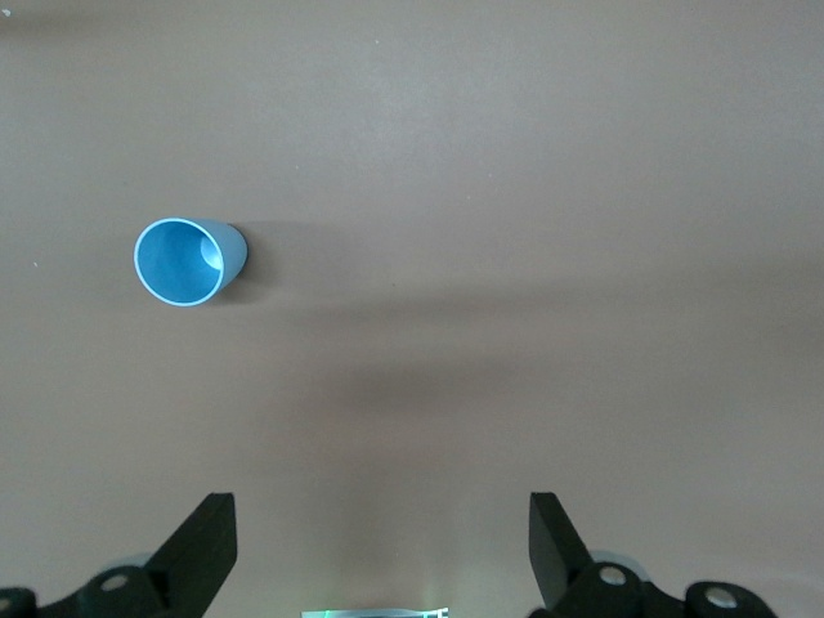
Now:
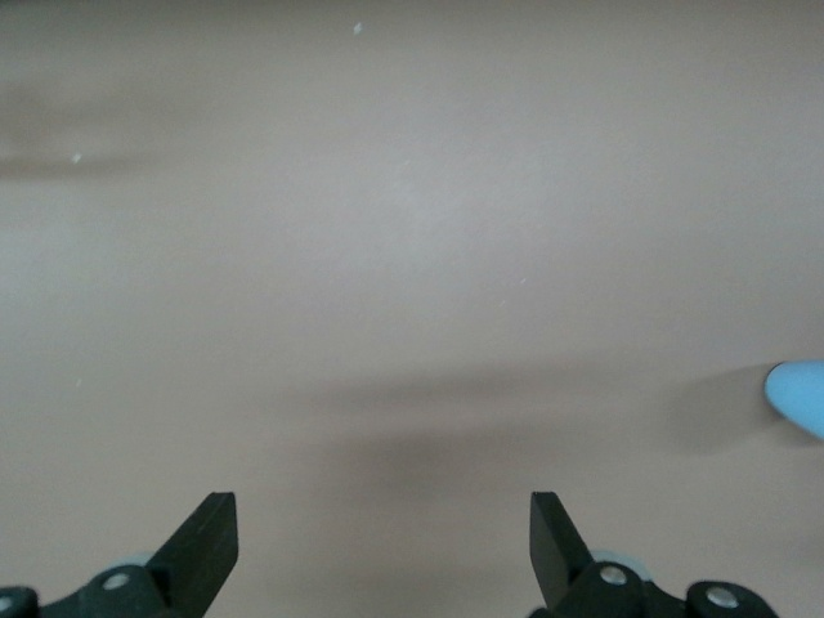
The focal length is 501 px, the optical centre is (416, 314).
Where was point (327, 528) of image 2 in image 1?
[294, 409]
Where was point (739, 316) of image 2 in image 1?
[694, 217]
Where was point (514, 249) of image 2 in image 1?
[482, 140]
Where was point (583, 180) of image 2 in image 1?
[556, 70]
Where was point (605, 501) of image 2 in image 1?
[554, 387]
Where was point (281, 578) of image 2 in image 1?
[250, 454]
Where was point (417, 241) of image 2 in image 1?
[385, 127]
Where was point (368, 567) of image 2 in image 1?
[333, 444]
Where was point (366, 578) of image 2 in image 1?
[330, 454]
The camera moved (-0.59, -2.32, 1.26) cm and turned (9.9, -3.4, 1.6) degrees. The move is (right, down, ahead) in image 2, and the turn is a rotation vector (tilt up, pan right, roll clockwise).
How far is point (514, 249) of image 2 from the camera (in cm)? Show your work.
Same point in image 1: (482, 140)
Lens distortion: small
Corrected for the turn = (482, 140) rotated by (-9.9, 3.4, -1.6) degrees = (505, 229)
Shift in y = 229 - 249 = -20 px
Pixels from centre = 229 - 314 = -85 px
Depth = (focal length * move down - pixels from centre * move ahead) / shift = (501 * (-2.32) - (-85) * 1.26) / (-20) = (-1162.32 - (-107.1)) / (-20) = -1055.22 / (-20) = 52.8 cm
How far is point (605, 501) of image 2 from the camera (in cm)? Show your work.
Same point in image 1: (554, 387)
Lens distortion: small
Corrected for the turn = (554, 387) rotated by (-9.9, 3.4, -1.6) degrees = (596, 476)
Shift in y = 476 - 501 = -25 px
Pixels from centre = 476 - 314 = 162 px
Depth = (focal length * move down - pixels from centre * move ahead) / shift = (501 * (-2.32) - 162 * 1.26) / (-25) = (-1162.32 - 204.12) / (-25) = -1366.44 / (-25) = 54.7 cm
